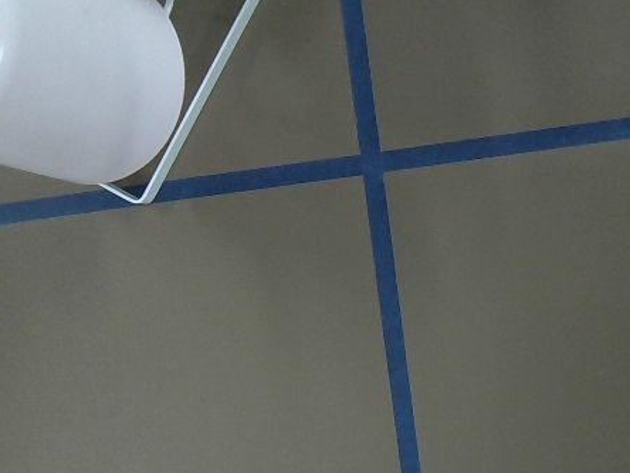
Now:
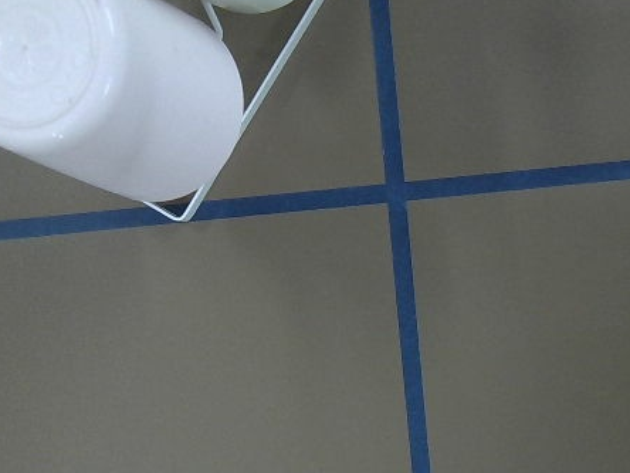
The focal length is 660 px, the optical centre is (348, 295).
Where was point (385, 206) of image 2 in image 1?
[360, 179]
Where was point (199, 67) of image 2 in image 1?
[121, 31]
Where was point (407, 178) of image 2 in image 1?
[384, 147]
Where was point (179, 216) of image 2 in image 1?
[138, 198]
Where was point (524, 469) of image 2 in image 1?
[519, 455]
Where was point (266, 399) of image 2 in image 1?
[242, 390]
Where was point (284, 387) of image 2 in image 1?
[260, 376]
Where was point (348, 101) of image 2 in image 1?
[315, 65]
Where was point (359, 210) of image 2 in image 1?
[333, 184]
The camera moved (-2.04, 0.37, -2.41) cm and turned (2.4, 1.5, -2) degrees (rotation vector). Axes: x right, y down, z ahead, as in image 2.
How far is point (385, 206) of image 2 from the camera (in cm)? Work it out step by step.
Same point in image 1: (360, 179)
Lens distortion: small
Without the rotation = (360, 179) rotated by (-2.4, -1.5, 2) degrees = (346, 208)
Shift in x = 346 - 385 = -39 px
Pixels from centre = 346 - 348 = -2 px
Depth = (focal length × move right - pixels from centre × move ahead) / shift = (660 × (-2.04) - (-2) × (-2.41)) / (-39) = (-1346.4 - 4.82) / (-39) = -1351.22 / (-39) = 34.6 cm
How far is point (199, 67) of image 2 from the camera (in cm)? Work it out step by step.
Same point in image 1: (121, 31)
Lens distortion: small
Without the rotation = (121, 31) rotated by (-2.4, -1.5, 2) degrees = (114, 52)
Shift in x = 114 - 199 = -85 px
Pixels from centre = 114 - 348 = -234 px
Depth = (focal length × move right - pixels from centre × move ahead) / shift = (660 × (-2.04) - (-234) × (-2.41)) / (-85) = (-1346.4 - 563.94) / (-85) = -1910.34 / (-85) = 22.5 cm
